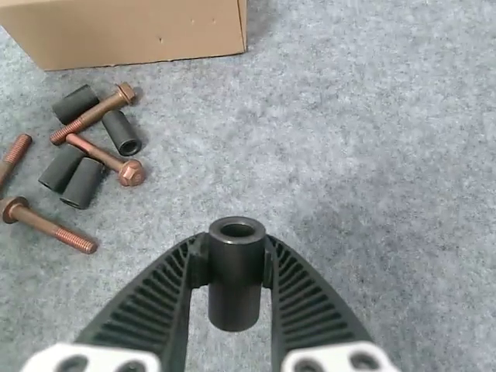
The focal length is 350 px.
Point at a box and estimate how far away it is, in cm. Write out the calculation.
Position in the image: (64, 34)
Edges: (11, 35), (245, 35)
Apparent size = 245 - 11 = 234 px
Actual size ≈ 18.5 cm
Distance from the camera = focal length × actual size / apparent size = 350 × 18.5 / 234 = 27.7 cm
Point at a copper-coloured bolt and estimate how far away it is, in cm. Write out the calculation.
Position in the image: (125, 96)
Edges: (50, 137), (132, 90)
Apparent size = √((132 - 50)² + (137 - 90)²) = 95 px
Actual size ≈ 7.3 cm
Distance from the camera = focal length × actual size / apparent size = 350 × 7.3 / 95 = 26.9 cm
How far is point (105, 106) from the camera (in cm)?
28.0
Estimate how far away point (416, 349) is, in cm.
20.2
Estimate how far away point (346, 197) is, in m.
0.244
